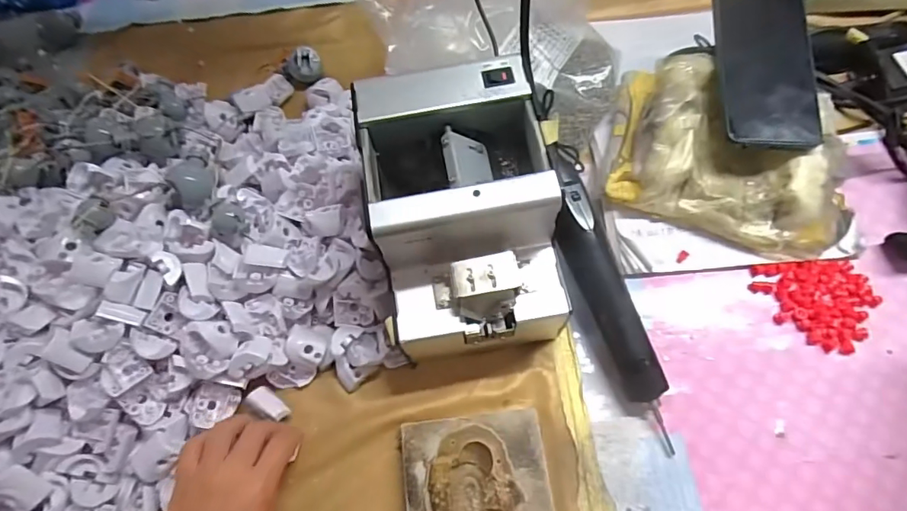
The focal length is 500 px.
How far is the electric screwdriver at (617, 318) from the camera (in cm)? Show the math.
Opposite edges: (546, 145), (673, 455)
Physical size across the view ≈ 26.8 cm
Apparent size = √((673 − 546)² + (455 − 145)²) = 335 px
Distance = focal length × physical size ÷ apparent size = 500 × 26.8 ÷ 335 = 40.0 cm
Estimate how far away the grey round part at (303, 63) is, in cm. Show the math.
Opposite edges: (304, 45), (305, 85)
Physical size across the view ≈ 4.4 cm
Apparent size = √((305 − 304)² + (85 − 45)²) = 40 px
Distance = focal length × physical size ÷ apparent size = 500 × 4.4 ÷ 40 = 55.0 cm
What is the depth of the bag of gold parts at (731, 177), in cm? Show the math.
Opposite edges: (615, 118), (842, 197)
Physical size across the view ≈ 21.8 cm
Apparent size = √((842 − 615)² + (197 − 118)²) = 240 px
Distance = focal length × physical size ÷ apparent size = 500 × 21.8 ÷ 240 = 45.4 cm
